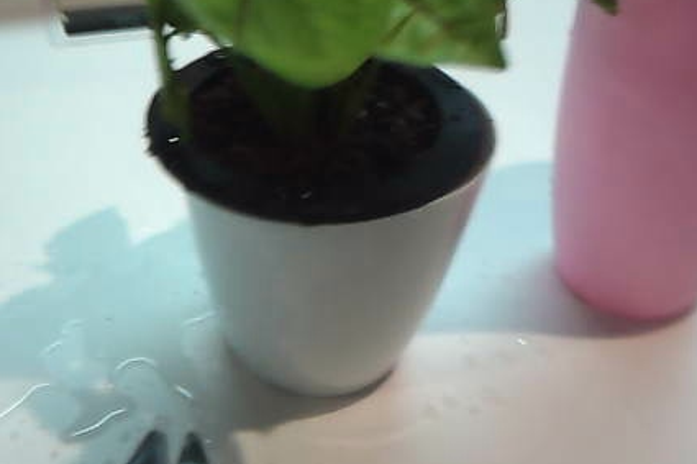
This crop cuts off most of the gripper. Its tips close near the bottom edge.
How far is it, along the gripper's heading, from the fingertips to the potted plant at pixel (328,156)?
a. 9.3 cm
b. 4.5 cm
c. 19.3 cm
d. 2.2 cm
c
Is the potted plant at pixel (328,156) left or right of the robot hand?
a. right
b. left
a
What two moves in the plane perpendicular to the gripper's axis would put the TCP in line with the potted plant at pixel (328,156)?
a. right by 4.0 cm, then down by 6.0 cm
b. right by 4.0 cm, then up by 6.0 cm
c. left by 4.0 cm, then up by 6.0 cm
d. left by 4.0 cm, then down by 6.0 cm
a
